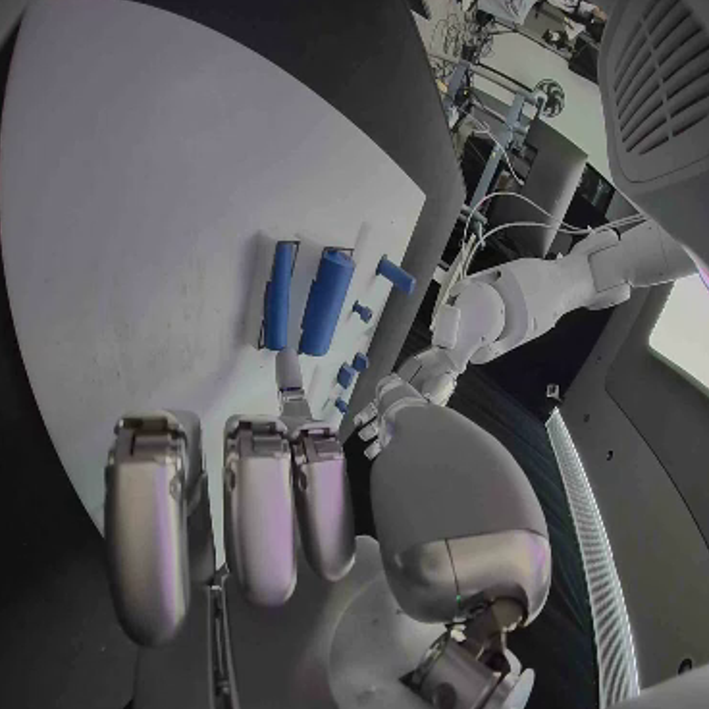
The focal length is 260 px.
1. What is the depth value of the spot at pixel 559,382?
approx. 260.7 centimeters
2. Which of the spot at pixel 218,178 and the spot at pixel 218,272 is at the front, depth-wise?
the spot at pixel 218,178
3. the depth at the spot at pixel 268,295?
approx. 14.4 centimeters
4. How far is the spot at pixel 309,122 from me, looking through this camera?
approx. 12.3 centimeters
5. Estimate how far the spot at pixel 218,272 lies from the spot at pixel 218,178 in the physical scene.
approx. 3.7 centimeters
